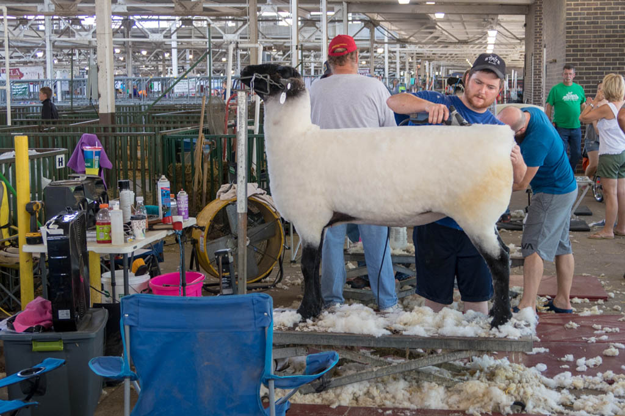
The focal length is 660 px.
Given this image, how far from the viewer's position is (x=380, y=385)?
386 centimetres

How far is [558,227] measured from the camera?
4977mm

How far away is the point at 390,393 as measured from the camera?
378 centimetres

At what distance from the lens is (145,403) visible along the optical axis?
271 centimetres

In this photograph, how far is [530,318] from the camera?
363 centimetres

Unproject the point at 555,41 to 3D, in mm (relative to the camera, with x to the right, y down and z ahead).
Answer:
(5759, -3953, 15617)

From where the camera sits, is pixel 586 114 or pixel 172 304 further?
pixel 586 114

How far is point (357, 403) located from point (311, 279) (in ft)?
2.47

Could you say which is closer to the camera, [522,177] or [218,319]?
[218,319]

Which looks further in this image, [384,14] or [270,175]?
[384,14]

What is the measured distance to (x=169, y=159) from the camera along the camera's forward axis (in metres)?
9.48

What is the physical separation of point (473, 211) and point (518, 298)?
2.75 m

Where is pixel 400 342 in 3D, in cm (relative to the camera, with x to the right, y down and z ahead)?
(46, 71, 348)

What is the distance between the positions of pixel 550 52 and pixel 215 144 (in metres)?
10.6

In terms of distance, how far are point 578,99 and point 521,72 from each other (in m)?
61.0

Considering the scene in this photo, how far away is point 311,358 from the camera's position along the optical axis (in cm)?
284

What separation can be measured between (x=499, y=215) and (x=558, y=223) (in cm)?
189

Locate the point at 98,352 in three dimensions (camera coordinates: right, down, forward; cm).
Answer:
(-121, 81, 372)

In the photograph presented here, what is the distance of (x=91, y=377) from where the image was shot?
3.64 m

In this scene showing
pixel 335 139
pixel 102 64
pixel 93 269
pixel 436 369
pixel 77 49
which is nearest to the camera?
pixel 335 139

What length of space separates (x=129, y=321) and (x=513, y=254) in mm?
4057

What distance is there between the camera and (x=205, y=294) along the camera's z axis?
623 centimetres

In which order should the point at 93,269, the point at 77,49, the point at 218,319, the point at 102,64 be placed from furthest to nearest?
the point at 77,49 → the point at 102,64 → the point at 93,269 → the point at 218,319
